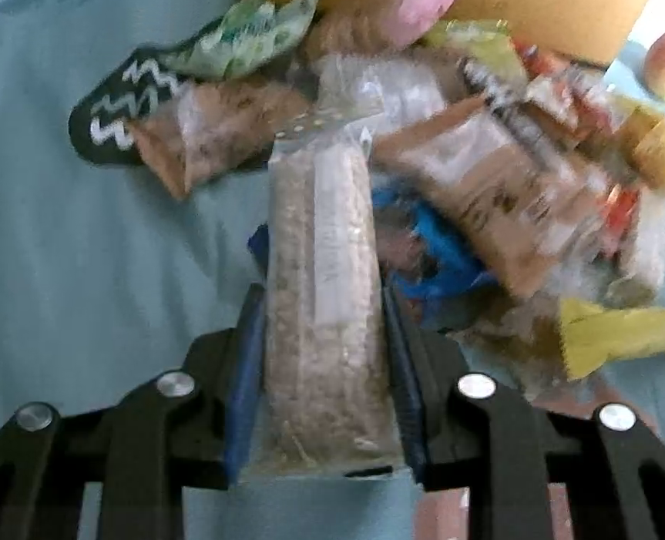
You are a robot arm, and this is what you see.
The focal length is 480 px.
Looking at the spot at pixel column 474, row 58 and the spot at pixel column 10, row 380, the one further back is the spot at pixel column 474, row 58.
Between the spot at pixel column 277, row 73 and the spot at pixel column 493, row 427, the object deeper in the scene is the spot at pixel column 277, row 73.
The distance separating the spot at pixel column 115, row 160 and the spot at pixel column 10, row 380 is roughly 135 mm.
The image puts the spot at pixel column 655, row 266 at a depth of 231 mm.
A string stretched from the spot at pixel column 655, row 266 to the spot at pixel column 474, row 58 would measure 172 mm.
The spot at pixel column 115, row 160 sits 242 mm from the camera.
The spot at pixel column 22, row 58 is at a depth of 265 mm.
